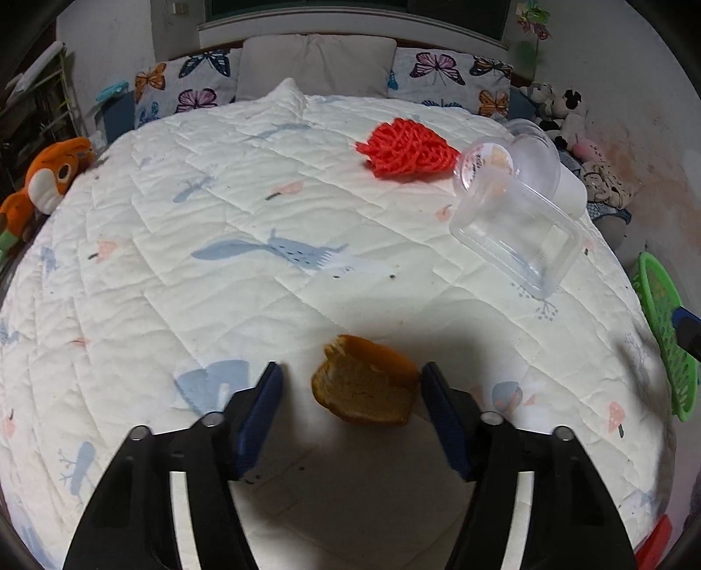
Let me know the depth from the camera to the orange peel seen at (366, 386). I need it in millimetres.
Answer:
103 mm
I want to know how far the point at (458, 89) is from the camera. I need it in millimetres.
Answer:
742 mm
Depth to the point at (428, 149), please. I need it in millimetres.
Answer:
189 mm
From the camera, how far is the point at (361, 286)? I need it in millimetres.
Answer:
152 mm
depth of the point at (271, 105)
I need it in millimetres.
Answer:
300 mm
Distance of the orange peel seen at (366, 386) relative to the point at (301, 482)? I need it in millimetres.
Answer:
53 mm
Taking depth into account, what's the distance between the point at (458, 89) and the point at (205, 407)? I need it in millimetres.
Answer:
1169 mm
